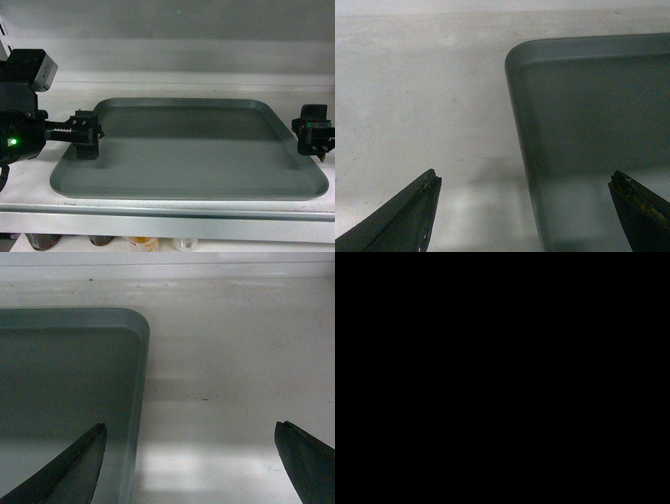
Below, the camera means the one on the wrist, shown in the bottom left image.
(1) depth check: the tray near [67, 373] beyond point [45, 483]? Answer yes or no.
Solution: yes
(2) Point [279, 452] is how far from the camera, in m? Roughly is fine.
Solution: 0.10 metres
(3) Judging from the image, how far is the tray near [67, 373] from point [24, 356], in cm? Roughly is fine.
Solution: 5 centimetres
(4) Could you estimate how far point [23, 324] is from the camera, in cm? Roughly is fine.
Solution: 21 centimetres
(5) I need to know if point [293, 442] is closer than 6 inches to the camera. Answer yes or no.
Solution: yes
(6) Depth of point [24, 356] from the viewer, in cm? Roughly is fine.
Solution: 19 centimetres
